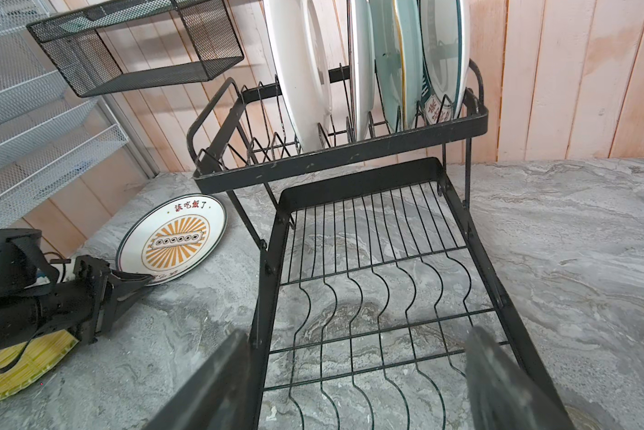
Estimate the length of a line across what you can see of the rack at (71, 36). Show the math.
Real size: about 34.0 cm
Edges: (56, 67), (230, 21)
Apparent size = sqrt((230 - 56)^2 + (67 - 21)^2) = 180 px
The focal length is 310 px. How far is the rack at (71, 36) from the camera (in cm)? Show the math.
Distance from the camera = focal length * real size / apparent size = 310 * 34.0 / 180 = 58.6 cm
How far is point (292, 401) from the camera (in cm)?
34.6
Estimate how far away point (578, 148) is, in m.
0.565
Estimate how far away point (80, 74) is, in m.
0.617
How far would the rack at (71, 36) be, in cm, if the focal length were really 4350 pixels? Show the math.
Distance from the camera = focal length * real size / apparent size = 4350 * 34.0 / 180 = 821.7 cm
